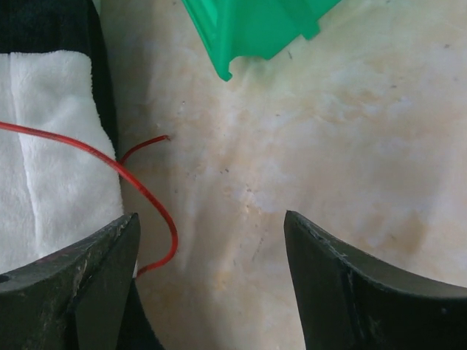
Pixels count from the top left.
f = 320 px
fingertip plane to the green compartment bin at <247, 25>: 9 cm.
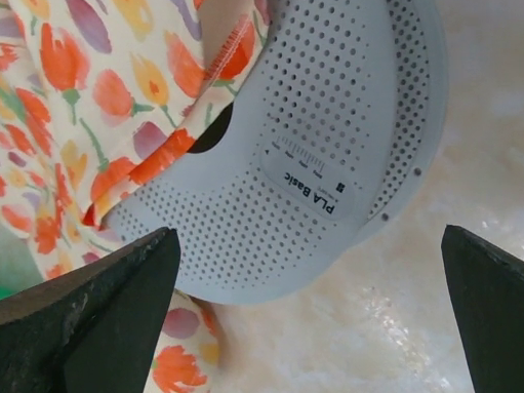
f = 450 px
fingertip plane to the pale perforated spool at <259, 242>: 2 cm.
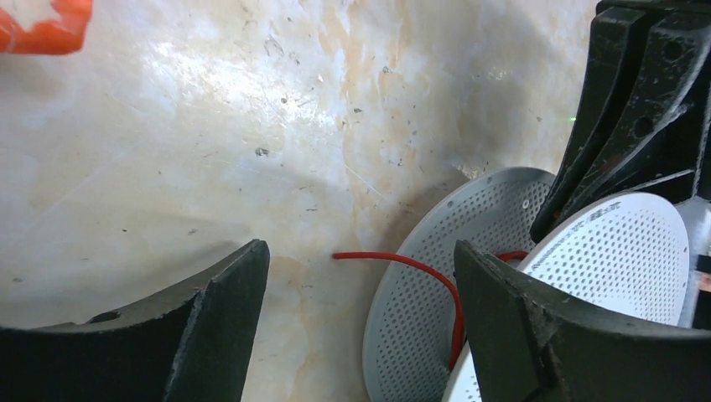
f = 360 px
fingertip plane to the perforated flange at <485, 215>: 5 cm.
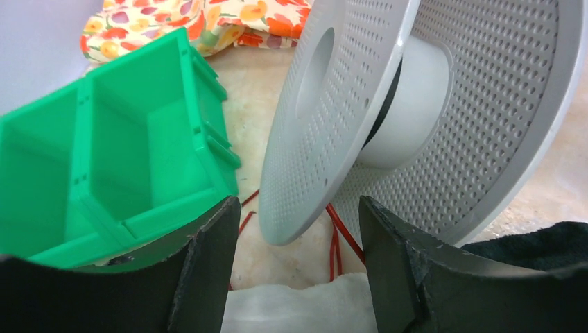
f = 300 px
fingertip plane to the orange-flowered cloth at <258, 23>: 22 cm.
